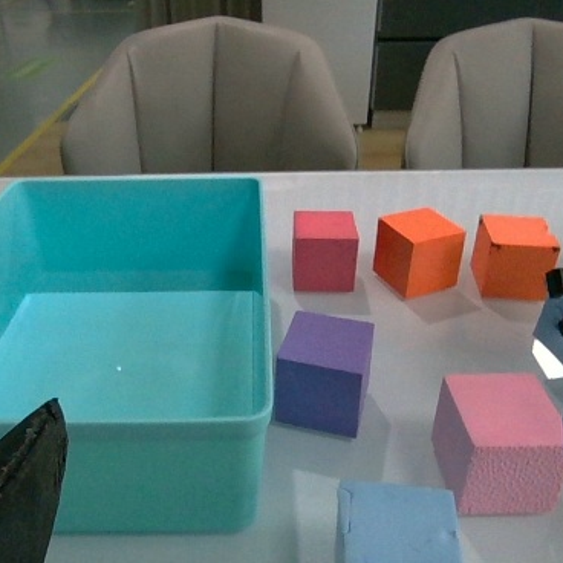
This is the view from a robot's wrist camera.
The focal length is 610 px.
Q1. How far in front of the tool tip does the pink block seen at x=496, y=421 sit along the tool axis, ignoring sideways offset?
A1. Looks like 7.2 in.

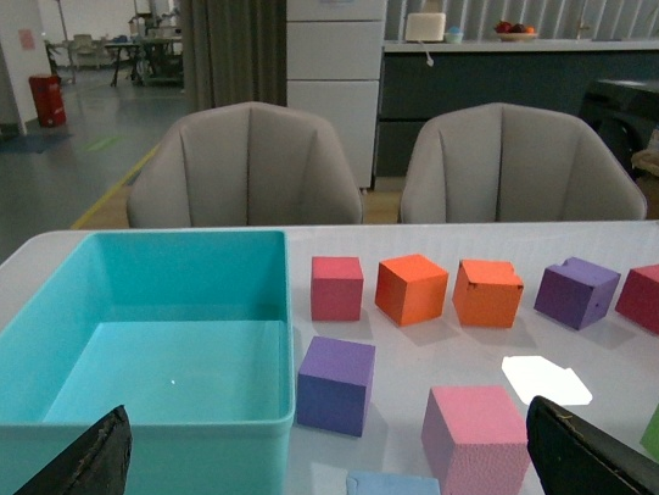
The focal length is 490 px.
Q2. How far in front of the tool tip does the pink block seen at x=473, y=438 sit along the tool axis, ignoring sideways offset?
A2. Looks like 6.7 in.

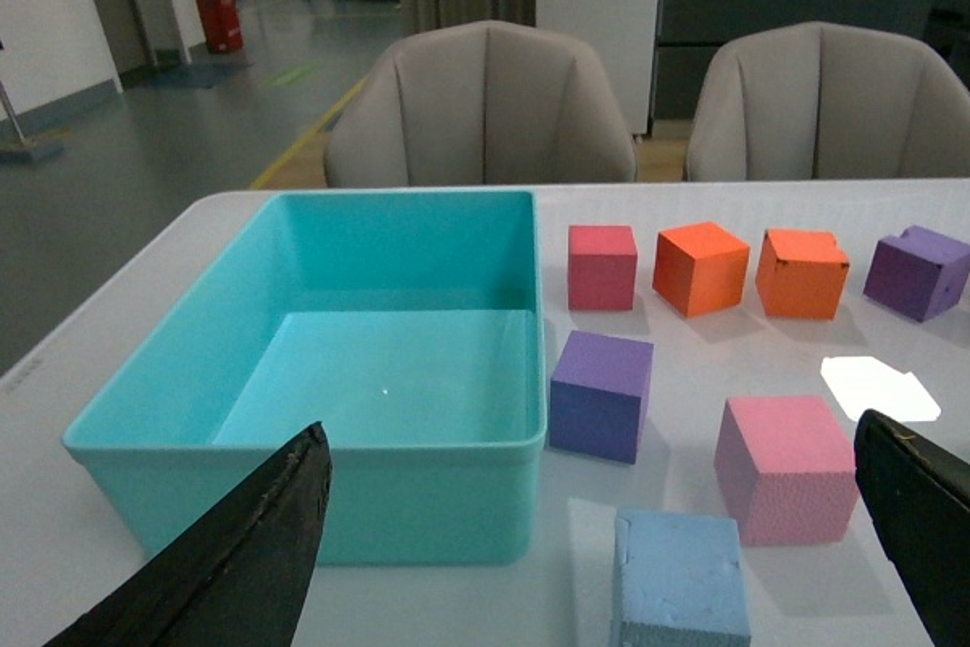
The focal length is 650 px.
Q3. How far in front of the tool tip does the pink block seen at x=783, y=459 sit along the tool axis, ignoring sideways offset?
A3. Looks like 6.9 in.

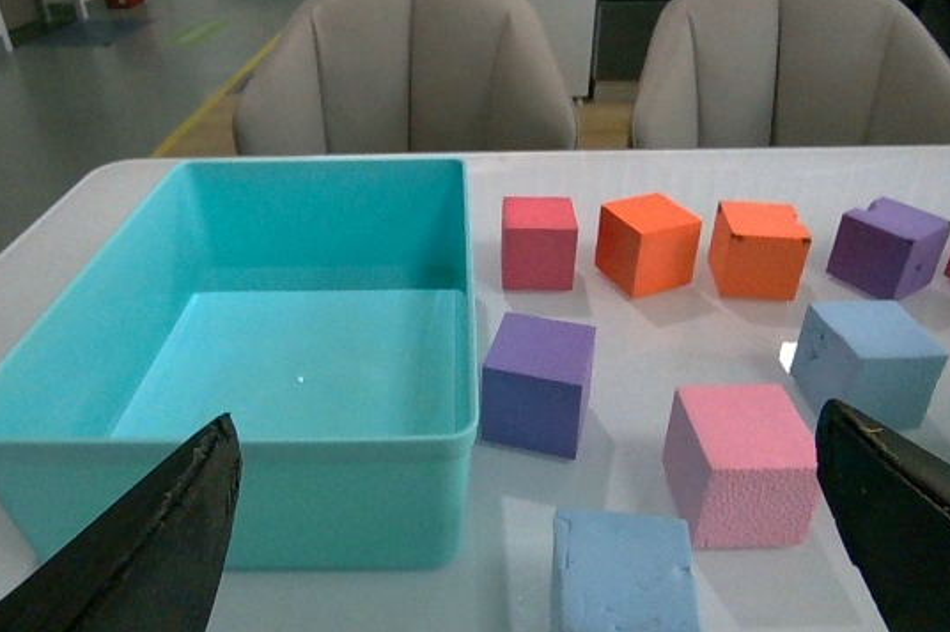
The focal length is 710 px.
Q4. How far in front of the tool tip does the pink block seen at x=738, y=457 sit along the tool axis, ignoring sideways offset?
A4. Looks like 6.8 in.

